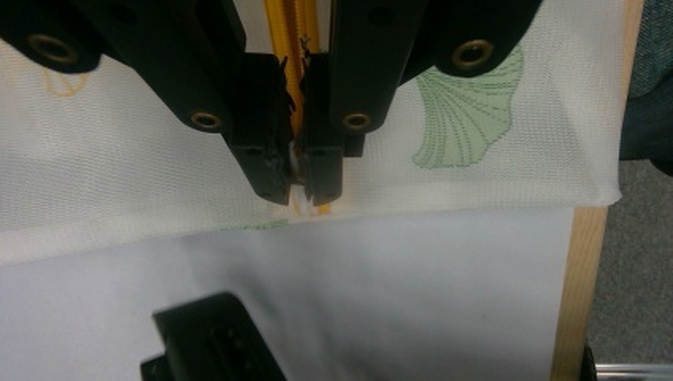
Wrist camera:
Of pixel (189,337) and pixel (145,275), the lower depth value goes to pixel (189,337).
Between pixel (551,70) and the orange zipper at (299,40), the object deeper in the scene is pixel (551,70).
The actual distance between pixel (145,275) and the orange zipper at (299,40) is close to thirteen centimetres.
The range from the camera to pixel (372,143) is eleven centimetres.
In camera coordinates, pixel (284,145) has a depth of eight centimetres.
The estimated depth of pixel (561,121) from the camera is eleven centimetres.
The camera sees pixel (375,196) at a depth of thirteen centimetres.
